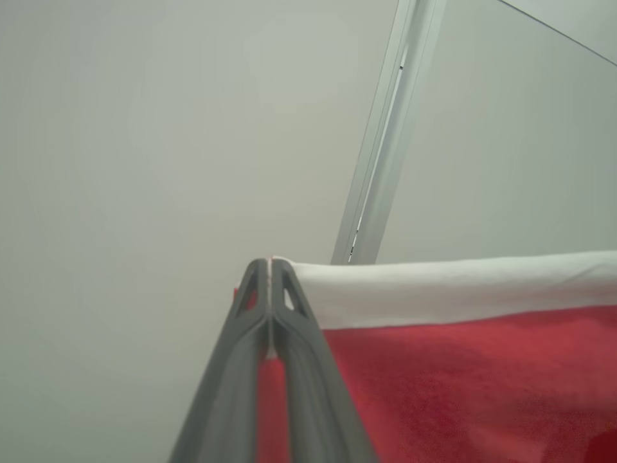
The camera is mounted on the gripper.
Depth to the surface at column 272, row 80, please. Measure in inches. Roughly is fine.
15
Depth to the surface at column 52, row 54, please. Measure in inches. Roughly is fine.
12
Depth to the surface at column 392, row 166, please. Measure in inches. Roughly is fine.
19
Depth to the surface at column 15, row 342, please. Measure in inches. Roughly is fine.
14
Depth to the surface at column 513, row 118, please. Measure in inches. Roughly is fine.
21
